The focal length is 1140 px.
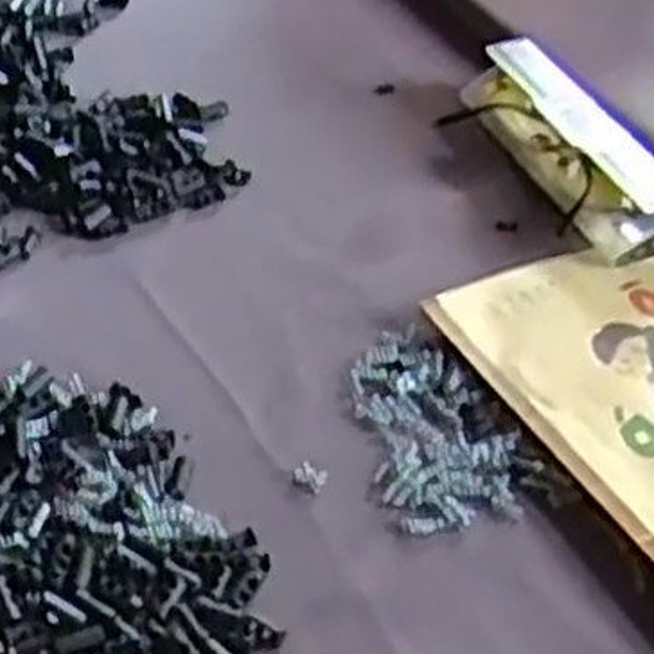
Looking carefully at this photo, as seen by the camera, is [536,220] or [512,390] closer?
[512,390]

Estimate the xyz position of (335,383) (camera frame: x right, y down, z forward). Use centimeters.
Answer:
(0.3, 2.5, 51.7)

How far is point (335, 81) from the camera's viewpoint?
27.24 inches

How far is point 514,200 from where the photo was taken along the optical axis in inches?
24.65

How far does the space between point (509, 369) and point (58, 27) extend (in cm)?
35.0

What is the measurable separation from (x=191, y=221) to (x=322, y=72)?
167mm

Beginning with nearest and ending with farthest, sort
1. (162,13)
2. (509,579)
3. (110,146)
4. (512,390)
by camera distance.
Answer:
(509,579)
(512,390)
(110,146)
(162,13)

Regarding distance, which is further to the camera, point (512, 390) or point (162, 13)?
point (162, 13)

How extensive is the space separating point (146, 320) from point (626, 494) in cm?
22.1

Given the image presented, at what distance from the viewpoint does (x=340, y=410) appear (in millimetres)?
507

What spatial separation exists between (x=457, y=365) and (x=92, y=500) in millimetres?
176

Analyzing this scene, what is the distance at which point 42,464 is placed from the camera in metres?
0.458

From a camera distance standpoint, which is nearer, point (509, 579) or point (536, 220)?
point (509, 579)

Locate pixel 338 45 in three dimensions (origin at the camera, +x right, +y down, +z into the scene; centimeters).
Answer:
(0.6, -17.3, 71.6)

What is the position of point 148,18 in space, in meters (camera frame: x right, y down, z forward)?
(-0.111, -0.191, 0.706)

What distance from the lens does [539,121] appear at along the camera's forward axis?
0.622 metres

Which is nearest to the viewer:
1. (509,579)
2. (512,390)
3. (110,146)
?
(509,579)

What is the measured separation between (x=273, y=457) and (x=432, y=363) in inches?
3.47

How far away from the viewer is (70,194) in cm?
57.0

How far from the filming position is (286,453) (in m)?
0.487

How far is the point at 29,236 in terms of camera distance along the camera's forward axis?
21.84 inches

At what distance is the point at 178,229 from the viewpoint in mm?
575

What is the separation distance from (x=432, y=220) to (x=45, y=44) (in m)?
0.255
